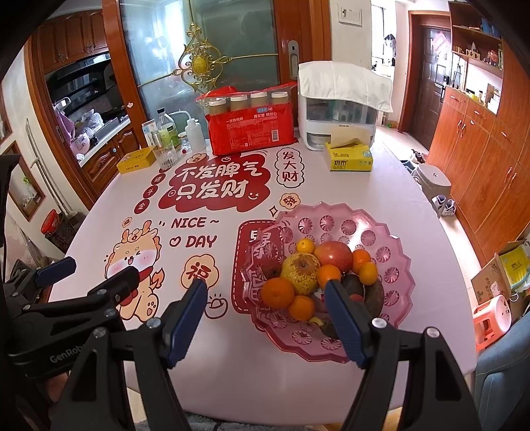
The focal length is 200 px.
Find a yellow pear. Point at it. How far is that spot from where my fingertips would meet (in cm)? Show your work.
Where the fingertips would meet: at (267, 284), depth ≈ 12.9 cm
Yellow pear: at (302, 272), depth ≈ 29.2 cm
Ahead = object depth - fingertip depth = 29.2 - 12.9 = 16.3 cm
Right of the fingertips ≈ 5.3 cm
Down from the fingertips ≈ 2.9 cm
Straight-line distance = √(ahead² + right² + down²) = √(16.3² + 5.3² + 2.9²) = 17.4 cm
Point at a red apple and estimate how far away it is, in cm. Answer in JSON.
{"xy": [335, 255], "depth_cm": 31.0}
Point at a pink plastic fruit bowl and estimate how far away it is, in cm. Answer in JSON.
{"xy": [390, 251], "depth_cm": 30.9}
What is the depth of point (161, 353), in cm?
6.3
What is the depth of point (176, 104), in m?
0.686
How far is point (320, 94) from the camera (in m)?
0.457
